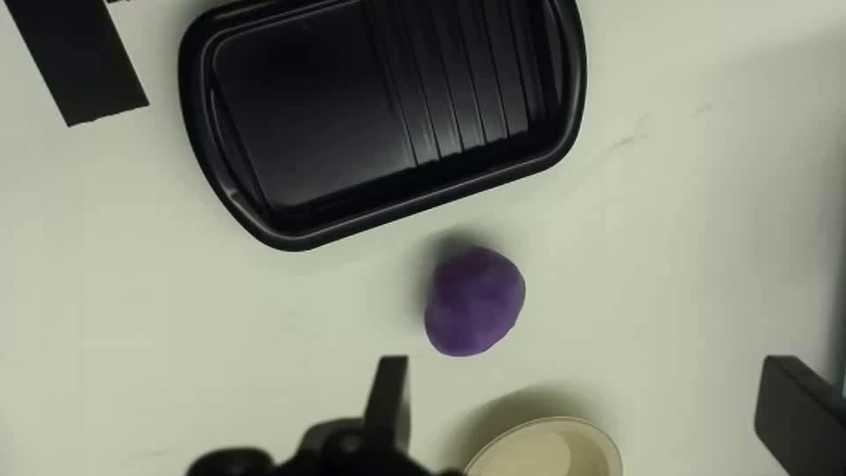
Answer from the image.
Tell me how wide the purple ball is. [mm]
64
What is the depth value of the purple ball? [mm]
441
